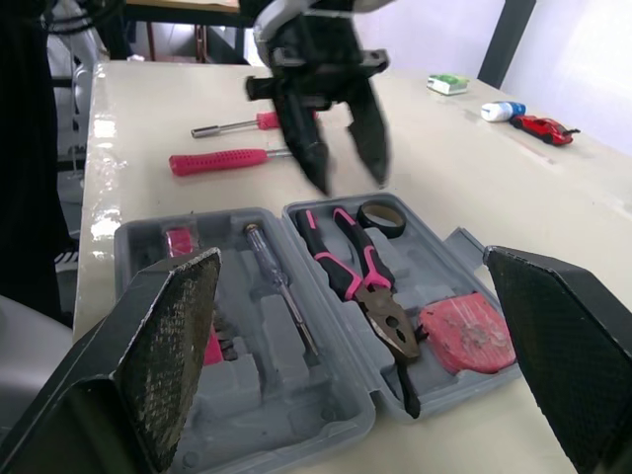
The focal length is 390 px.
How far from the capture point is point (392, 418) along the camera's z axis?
8.35 inches

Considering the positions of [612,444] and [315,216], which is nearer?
[612,444]

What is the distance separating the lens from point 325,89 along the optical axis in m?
0.243

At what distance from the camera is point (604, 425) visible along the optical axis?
6.1 cm

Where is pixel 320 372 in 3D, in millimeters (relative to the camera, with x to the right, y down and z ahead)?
(3, 78, 222)

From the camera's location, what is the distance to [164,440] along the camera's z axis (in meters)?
0.067

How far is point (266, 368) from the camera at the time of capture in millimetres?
220

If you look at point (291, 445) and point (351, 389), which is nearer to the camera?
point (291, 445)

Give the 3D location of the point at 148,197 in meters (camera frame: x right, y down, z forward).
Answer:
(-0.153, -0.037, 0.352)

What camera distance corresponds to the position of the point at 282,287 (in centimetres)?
26.6

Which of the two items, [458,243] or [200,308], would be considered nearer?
[200,308]

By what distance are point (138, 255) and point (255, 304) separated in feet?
0.318

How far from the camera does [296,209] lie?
1.085ft

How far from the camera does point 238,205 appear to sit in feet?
1.161

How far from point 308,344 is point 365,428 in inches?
2.33

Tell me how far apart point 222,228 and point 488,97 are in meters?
0.644

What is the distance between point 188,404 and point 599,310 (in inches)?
3.07
